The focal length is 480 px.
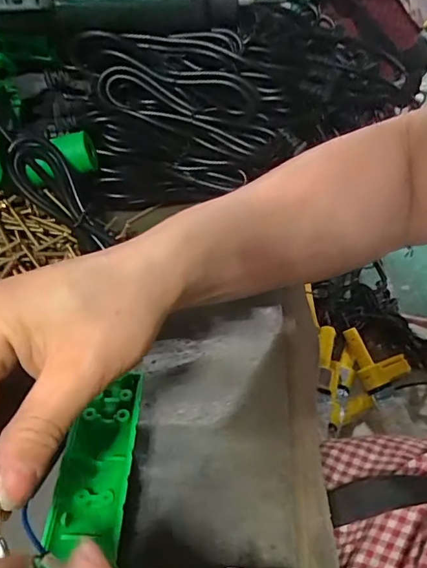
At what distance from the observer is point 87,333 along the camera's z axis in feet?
0.582

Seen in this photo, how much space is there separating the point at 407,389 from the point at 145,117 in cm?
103.6

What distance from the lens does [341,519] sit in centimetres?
34.8

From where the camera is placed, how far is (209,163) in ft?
1.405

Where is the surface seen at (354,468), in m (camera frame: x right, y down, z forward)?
(0.118, 0.154, 0.400)

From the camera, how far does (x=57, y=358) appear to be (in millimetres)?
175

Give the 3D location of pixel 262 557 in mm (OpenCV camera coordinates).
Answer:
(23, 130, 223)

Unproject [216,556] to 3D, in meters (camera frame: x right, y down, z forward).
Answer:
(0.001, 0.129, 0.222)

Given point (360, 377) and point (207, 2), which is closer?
point (207, 2)

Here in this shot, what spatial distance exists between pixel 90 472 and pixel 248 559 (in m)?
0.087

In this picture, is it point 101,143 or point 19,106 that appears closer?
point 101,143

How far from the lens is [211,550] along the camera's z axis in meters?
0.224

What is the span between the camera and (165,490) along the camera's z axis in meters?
0.247

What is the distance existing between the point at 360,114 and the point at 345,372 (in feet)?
2.577

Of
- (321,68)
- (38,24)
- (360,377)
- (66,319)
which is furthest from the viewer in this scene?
(360,377)

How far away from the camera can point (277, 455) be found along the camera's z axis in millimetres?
261

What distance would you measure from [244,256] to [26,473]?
139 millimetres

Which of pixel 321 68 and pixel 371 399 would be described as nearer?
pixel 321 68

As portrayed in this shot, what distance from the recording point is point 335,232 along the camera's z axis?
279mm

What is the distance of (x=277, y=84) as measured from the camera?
43.3 centimetres

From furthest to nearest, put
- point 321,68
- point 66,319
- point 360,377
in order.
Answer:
point 360,377 → point 321,68 → point 66,319

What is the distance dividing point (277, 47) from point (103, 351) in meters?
0.381

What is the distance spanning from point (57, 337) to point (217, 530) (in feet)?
0.430
